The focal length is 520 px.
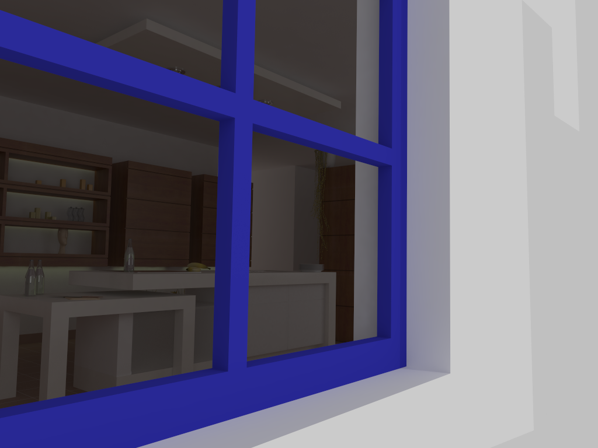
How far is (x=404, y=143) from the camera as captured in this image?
968 millimetres

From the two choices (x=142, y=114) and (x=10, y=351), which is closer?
(x=10, y=351)

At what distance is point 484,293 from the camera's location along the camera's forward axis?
1027 mm

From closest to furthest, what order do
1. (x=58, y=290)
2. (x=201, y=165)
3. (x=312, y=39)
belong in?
(x=312, y=39) < (x=58, y=290) < (x=201, y=165)

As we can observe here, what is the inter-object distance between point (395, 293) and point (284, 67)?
3665mm

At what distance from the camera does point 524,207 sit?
124cm

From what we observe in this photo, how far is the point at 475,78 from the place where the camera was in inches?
40.4

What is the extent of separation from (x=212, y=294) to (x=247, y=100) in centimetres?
370

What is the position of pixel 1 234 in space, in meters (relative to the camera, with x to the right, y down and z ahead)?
(-2.77, 0.10, 4.82)

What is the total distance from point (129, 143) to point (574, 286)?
5642 mm

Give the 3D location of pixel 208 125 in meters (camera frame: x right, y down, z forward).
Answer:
(-1.09, -1.18, 6.21)

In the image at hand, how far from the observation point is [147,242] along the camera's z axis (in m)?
6.02

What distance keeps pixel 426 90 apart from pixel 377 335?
46cm

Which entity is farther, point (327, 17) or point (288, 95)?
point (288, 95)

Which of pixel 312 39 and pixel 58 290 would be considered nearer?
pixel 312 39

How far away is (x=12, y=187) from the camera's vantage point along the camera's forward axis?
16.1 feet

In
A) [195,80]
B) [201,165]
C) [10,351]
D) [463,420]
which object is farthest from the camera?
[201,165]

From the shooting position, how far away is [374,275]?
100 centimetres

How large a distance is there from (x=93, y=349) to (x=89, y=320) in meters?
0.20

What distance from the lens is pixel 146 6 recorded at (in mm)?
3297

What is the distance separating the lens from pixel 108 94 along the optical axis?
200 inches

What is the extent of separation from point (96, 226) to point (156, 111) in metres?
1.40

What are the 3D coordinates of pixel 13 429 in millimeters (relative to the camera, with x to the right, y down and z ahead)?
(-237, 171, 430)
